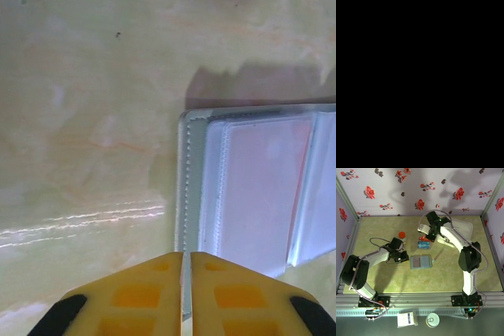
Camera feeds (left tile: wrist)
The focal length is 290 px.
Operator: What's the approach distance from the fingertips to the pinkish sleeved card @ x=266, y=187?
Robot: Approximately 48 mm.
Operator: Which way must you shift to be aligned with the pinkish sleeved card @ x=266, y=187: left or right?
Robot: Right.
